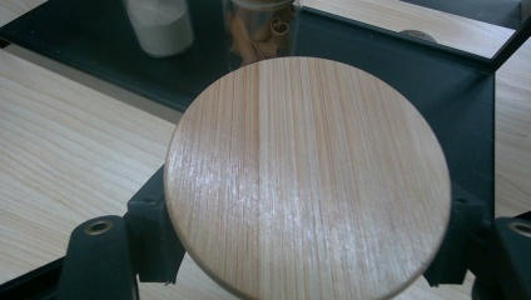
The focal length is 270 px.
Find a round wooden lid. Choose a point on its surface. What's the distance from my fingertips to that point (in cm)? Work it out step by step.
Where the fingertips would meet: at (286, 165), depth: about 11.2 cm
Round wooden lid: at (307, 174), depth: about 5.9 cm
Ahead = object depth - fingertip depth = 5.9 - 11.2 = -5.3 cm
Right of the fingertips: about 0.0 cm
Down from the fingertips: about -0.1 cm
Straight-line distance = sqrt(ahead^2 + right^2 + down^2) = sqrt((-5.3)^2 + 0.0^2 + (-0.1)^2) = 5.3 cm
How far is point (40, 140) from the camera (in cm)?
23.4
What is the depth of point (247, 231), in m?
0.053
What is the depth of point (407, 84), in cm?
26.3
